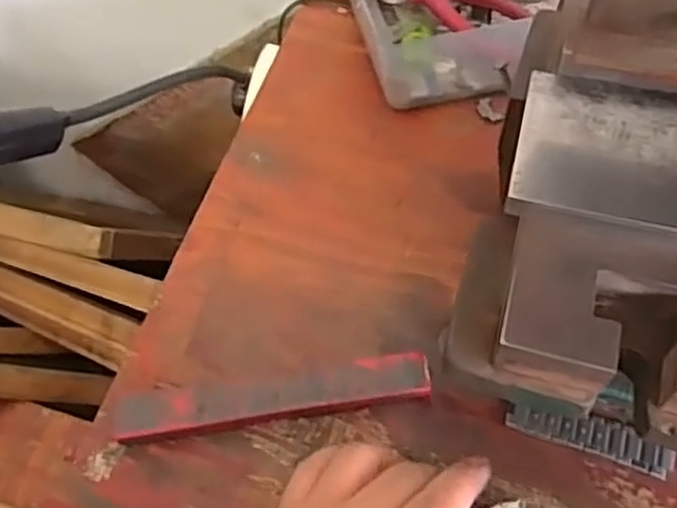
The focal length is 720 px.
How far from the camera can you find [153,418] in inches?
13.58

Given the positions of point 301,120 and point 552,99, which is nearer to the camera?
point 552,99

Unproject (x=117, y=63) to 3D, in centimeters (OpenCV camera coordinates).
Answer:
(-25.0, -21.6, 80.6)

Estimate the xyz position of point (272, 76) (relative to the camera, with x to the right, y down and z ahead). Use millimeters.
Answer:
(-44, -120, 484)

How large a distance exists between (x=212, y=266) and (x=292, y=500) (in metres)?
0.147

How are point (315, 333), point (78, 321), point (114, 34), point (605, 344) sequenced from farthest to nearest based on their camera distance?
point (114, 34)
point (78, 321)
point (315, 333)
point (605, 344)

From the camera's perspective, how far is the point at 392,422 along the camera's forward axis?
0.349 meters

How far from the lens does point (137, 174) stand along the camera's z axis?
96.1 centimetres

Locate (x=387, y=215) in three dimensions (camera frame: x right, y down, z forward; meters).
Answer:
(0.028, -0.022, 0.417)

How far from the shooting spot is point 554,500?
1.080 ft

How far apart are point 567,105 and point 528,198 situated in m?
0.050

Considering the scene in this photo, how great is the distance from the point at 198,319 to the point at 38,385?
280mm

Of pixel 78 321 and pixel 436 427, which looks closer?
pixel 436 427

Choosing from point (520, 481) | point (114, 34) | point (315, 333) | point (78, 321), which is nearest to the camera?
point (520, 481)

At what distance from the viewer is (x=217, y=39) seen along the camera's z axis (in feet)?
2.440

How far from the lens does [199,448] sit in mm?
349

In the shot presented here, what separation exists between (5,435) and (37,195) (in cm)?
53.4

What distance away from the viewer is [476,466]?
301 millimetres

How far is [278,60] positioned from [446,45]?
0.114 m

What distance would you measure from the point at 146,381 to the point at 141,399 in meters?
0.010

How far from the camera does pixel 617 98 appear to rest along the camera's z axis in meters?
0.303

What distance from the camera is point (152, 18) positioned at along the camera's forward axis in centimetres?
76.8
